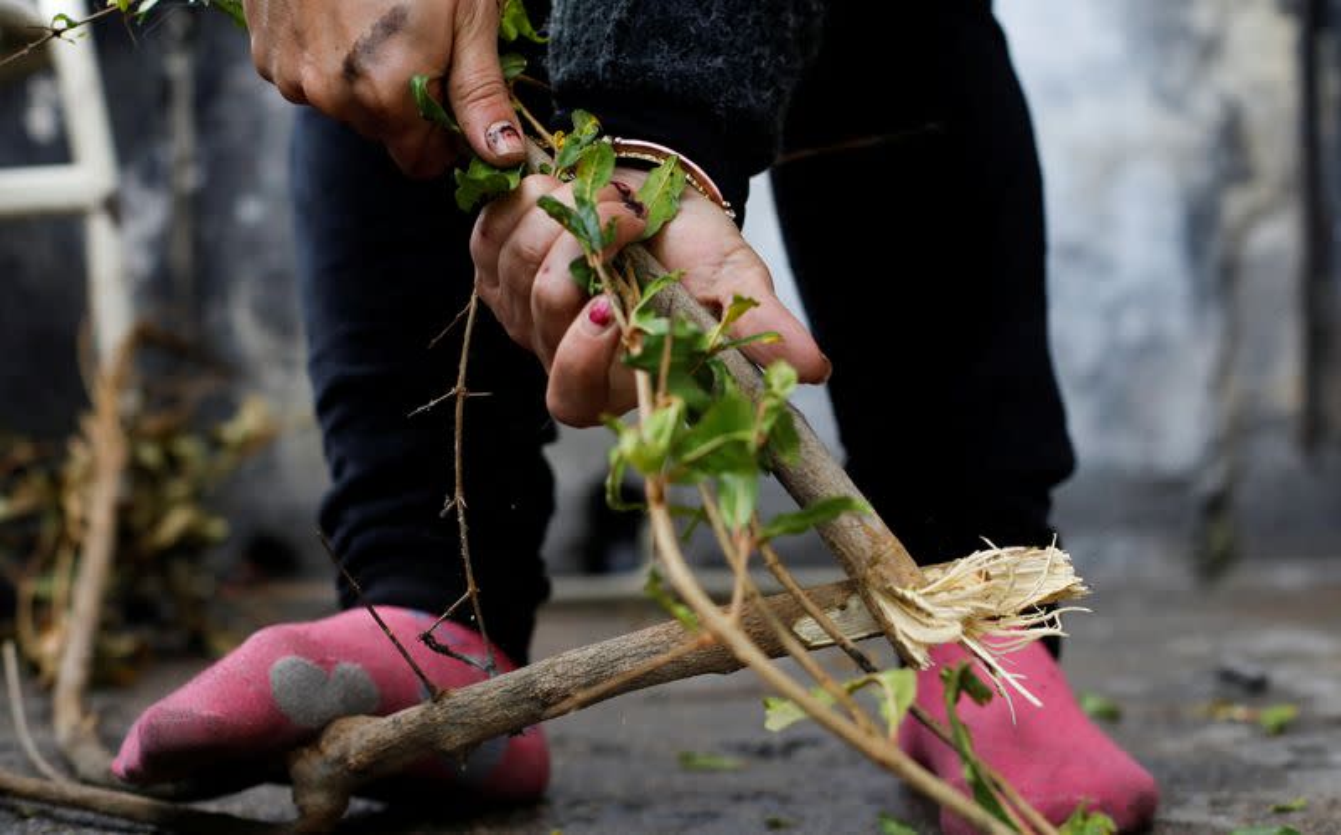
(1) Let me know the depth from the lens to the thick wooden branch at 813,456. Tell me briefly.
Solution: Maybe 850 mm.
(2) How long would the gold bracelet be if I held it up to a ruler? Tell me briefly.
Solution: Around 65 mm long.
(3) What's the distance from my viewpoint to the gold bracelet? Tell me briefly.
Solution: 940 mm, roughly.
